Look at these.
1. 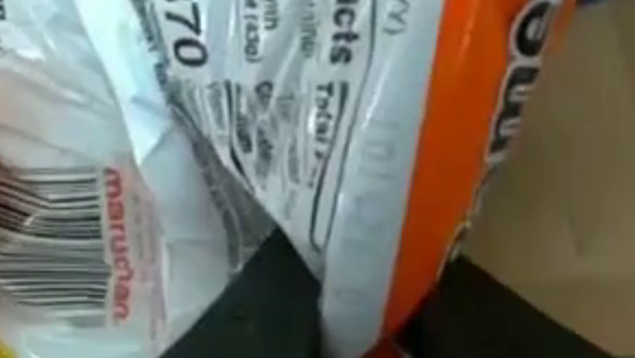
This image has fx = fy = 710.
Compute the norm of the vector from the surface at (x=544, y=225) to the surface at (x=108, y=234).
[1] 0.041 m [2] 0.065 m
[2]
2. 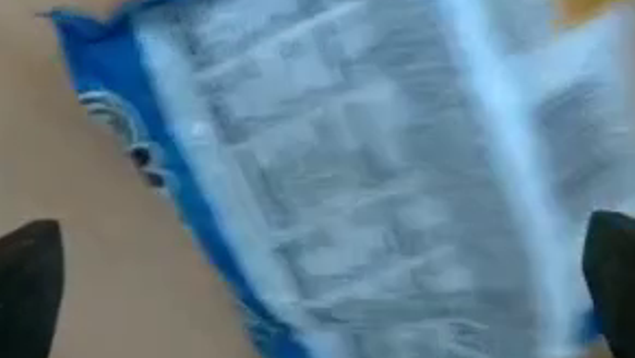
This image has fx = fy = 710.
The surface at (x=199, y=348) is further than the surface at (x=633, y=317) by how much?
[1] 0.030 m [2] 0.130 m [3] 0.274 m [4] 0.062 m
[4]
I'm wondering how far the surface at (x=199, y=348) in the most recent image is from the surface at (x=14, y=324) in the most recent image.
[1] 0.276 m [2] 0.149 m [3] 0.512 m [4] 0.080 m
[4]
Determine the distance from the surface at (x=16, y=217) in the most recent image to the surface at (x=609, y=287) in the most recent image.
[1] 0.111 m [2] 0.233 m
[1]
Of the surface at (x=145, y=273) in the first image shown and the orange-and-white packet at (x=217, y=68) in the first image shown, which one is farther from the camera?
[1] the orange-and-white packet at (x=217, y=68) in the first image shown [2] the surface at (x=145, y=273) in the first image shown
[2]
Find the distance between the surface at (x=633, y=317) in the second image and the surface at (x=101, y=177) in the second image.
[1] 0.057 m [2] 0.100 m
[2]
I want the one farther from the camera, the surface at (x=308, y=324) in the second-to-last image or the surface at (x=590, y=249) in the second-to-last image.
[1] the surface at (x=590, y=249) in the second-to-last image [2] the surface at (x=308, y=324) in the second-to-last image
[1]
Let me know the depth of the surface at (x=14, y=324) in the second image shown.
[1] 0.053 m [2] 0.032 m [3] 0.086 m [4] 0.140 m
[3]
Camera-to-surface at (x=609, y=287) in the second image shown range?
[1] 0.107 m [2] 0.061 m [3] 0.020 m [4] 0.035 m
[1]
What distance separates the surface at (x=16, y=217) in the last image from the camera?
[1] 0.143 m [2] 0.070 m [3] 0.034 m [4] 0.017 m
[1]
